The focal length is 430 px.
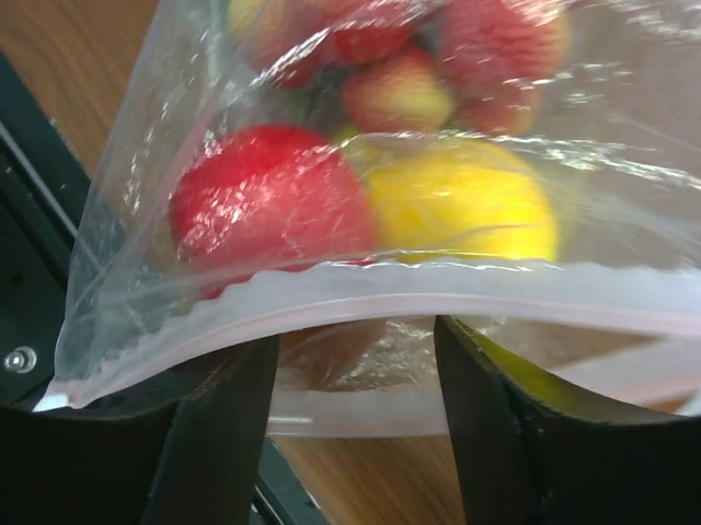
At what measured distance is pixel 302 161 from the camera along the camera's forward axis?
0.164 metres

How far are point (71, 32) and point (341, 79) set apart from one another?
0.532 ft

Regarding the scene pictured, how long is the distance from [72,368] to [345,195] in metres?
0.166

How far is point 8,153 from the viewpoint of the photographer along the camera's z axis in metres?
0.231

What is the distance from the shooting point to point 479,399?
0.094 meters

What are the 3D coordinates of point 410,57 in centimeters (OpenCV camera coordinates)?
(2.2, -9.3, 18.8)

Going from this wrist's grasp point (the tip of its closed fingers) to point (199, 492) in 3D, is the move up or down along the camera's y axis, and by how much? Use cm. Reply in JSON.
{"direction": "down", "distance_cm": 2.2}

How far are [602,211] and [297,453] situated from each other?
0.205 m

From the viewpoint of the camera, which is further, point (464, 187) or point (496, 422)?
point (464, 187)

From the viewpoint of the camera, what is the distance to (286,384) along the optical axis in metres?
0.213

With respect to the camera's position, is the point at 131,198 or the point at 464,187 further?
the point at 131,198

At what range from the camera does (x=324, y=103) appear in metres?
0.198

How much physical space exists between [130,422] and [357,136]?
156 mm

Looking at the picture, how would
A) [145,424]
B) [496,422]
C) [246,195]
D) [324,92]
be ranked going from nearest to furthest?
1. [145,424]
2. [496,422]
3. [246,195]
4. [324,92]

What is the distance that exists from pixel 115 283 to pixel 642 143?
282mm

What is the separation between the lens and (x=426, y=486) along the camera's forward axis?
0.227 m

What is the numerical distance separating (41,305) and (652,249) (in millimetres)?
320

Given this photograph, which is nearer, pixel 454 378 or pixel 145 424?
pixel 145 424

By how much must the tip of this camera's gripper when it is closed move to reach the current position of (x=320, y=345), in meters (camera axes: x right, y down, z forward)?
(-0.017, 0.018, 0.054)

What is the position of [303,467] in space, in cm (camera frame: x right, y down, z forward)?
(-2.9, 10.5, 22.6)

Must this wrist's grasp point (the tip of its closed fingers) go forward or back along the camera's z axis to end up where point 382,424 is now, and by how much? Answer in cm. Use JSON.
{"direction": "forward", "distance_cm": 7.6}

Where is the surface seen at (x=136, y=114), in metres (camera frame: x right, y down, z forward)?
(-0.120, -0.084, 0.230)

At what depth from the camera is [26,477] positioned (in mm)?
42

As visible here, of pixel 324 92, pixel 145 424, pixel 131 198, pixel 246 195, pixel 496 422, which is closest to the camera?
pixel 145 424

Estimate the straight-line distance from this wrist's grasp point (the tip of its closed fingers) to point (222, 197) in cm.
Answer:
6.6

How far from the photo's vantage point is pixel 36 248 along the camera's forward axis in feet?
0.729

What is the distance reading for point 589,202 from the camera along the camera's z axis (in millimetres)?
222
